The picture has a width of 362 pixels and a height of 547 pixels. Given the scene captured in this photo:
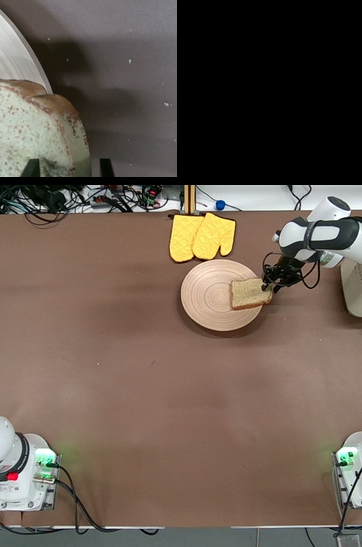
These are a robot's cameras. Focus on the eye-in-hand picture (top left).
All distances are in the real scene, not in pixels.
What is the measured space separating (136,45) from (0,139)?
12.9 cm

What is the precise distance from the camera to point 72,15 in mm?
193

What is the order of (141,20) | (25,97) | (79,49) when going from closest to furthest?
(25,97)
(141,20)
(79,49)

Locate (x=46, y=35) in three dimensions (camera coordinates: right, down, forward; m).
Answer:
(-0.037, -0.047, 0.204)

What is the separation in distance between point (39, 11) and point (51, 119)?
107 millimetres

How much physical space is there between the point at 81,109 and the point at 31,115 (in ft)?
0.21

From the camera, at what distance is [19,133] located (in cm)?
16.3

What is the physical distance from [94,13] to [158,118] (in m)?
0.10

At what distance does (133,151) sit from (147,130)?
0.02 meters

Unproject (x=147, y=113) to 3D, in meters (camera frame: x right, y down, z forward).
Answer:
(0.049, 0.021, 0.190)

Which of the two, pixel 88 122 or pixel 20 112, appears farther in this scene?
pixel 88 122

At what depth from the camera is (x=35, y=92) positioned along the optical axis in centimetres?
15.7

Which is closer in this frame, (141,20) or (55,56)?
(141,20)

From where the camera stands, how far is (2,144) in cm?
17.5

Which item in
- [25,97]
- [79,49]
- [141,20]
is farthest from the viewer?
[79,49]

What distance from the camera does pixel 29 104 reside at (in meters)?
0.15

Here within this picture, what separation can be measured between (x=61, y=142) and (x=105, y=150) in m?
0.08

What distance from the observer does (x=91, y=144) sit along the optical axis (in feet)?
0.69

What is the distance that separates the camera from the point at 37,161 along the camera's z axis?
0.16 metres

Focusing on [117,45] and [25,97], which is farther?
[117,45]

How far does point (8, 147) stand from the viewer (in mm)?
172

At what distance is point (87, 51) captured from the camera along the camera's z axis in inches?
7.67

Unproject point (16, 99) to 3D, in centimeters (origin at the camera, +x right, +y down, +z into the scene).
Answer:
(-4.9, 0.8, 15.6)
